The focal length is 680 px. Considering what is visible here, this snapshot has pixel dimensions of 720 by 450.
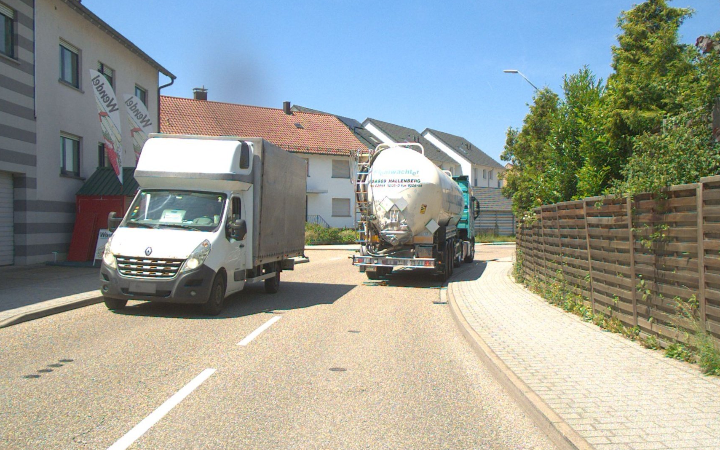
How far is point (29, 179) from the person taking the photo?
1910 centimetres

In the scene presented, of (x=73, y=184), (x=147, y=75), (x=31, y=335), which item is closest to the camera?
(x=31, y=335)

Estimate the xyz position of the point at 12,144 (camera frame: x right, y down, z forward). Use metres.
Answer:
(-9.30, -2.04, 18.23)

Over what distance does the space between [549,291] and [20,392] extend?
1033 centimetres

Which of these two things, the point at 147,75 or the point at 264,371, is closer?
the point at 264,371

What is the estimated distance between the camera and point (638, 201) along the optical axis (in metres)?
8.64

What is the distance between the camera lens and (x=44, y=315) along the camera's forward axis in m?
10.5

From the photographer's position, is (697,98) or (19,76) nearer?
(697,98)

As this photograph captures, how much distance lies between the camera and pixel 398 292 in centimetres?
1735

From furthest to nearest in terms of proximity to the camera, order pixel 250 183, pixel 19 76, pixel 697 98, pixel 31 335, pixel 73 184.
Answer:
pixel 73 184 > pixel 19 76 > pixel 250 183 > pixel 697 98 > pixel 31 335

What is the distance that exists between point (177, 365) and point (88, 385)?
1232mm

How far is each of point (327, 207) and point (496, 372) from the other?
143 ft

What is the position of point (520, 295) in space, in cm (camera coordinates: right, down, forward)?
(347, 145, 1466)

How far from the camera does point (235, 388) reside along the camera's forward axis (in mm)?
6759

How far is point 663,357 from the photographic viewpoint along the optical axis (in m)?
7.44

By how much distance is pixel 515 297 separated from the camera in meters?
14.3

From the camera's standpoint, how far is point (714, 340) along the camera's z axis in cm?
664

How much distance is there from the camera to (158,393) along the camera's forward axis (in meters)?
6.34

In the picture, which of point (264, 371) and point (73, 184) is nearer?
point (264, 371)

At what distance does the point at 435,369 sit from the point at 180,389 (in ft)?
9.29

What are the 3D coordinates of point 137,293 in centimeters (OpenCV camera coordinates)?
(-377, 111, 1154)

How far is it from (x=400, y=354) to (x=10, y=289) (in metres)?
9.29

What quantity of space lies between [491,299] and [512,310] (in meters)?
2.11
